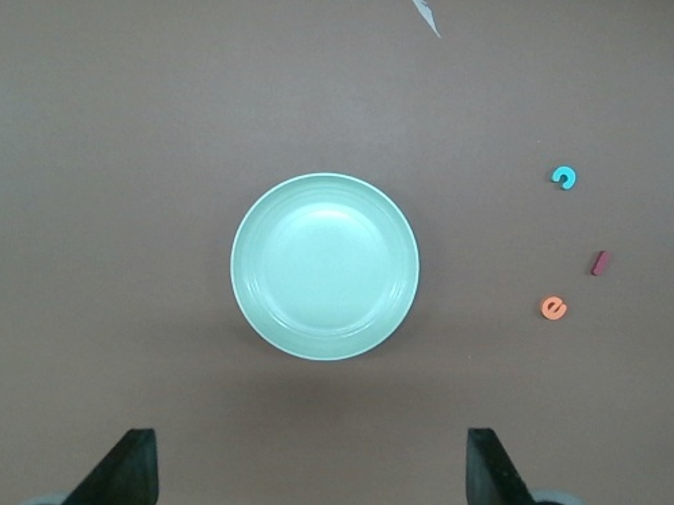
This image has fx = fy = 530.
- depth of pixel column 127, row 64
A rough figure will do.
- 56 cm
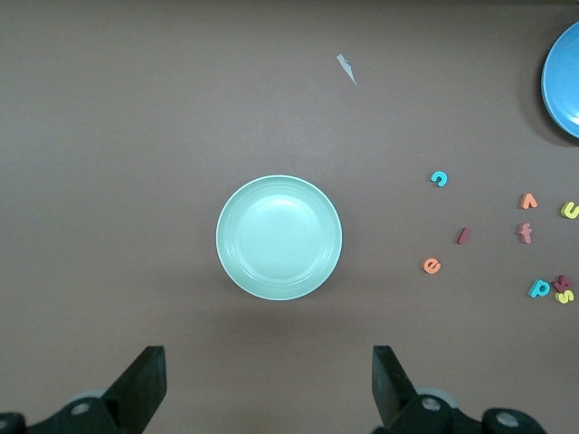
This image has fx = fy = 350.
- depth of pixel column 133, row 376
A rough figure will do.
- 12 cm
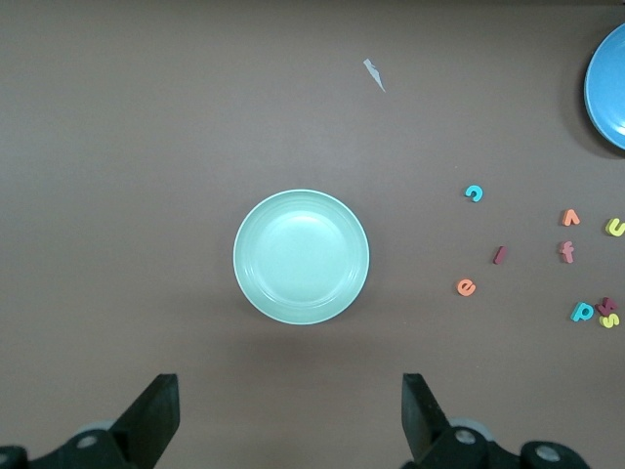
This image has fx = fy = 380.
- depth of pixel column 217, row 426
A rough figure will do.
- 59 cm
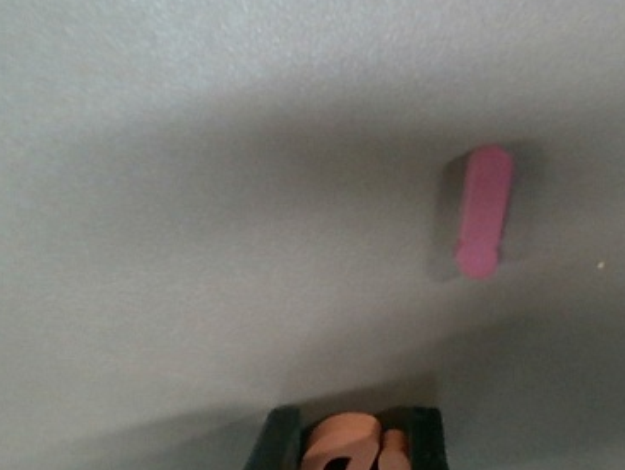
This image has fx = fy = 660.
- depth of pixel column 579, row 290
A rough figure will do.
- 15 cm
